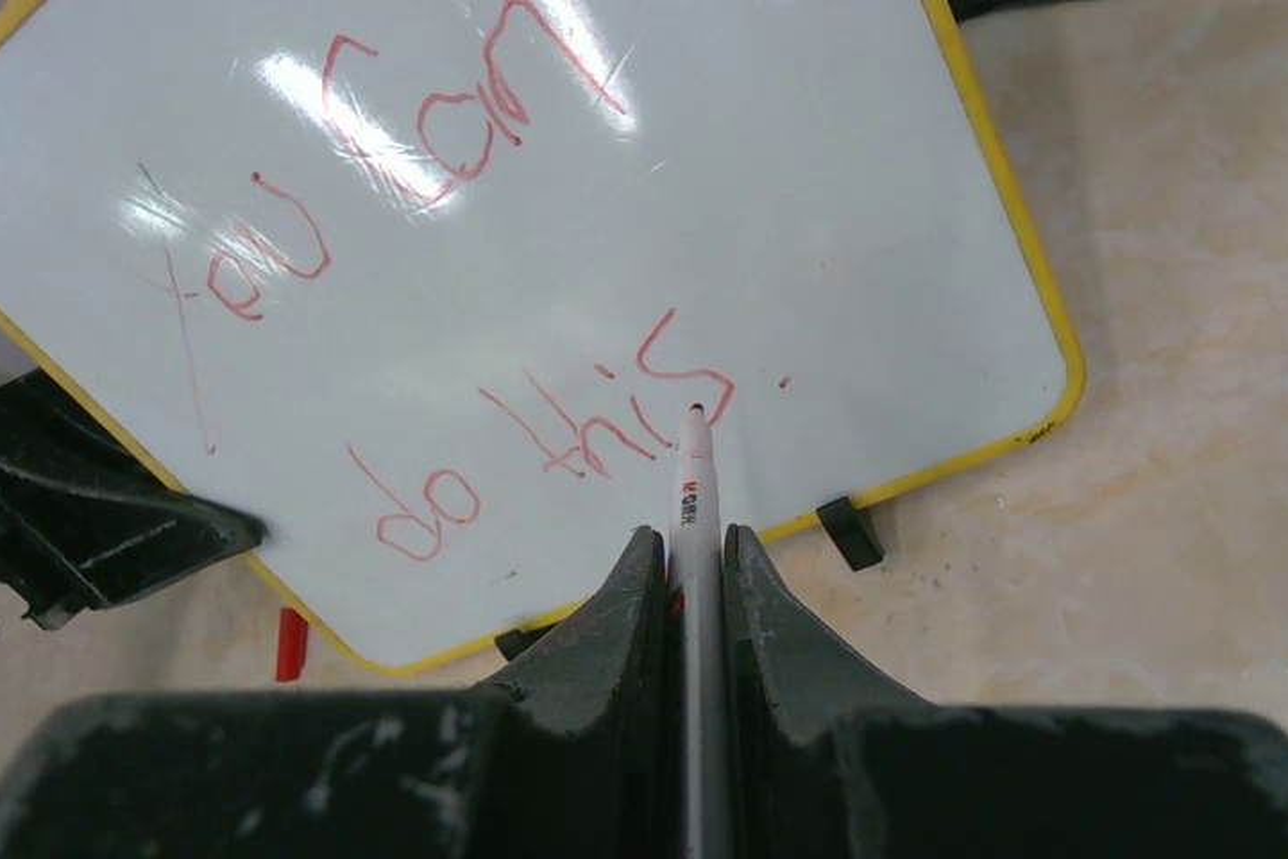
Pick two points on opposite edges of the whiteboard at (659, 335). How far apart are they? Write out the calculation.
Actual size ≈ 38.5 cm
Edge pixels: (18, 335), (1068, 335)
Size in pixels = 1068 - 18 = 1050 px
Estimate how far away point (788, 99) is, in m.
0.224
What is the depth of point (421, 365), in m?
0.283
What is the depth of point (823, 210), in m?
0.239
